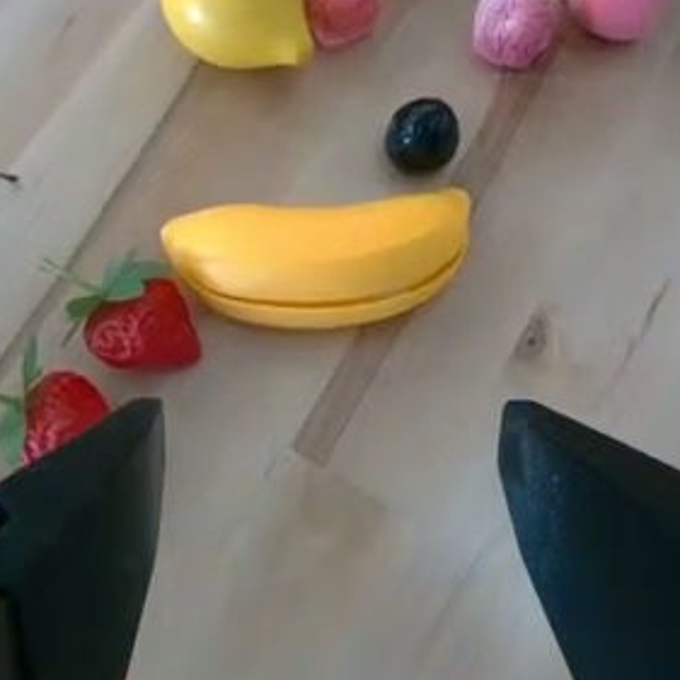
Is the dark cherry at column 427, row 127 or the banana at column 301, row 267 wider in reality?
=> The banana.
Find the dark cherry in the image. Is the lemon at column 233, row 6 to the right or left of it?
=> Left.
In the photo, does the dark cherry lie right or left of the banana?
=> Right.
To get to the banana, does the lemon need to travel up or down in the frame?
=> Down.
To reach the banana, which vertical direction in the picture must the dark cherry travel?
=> Down.
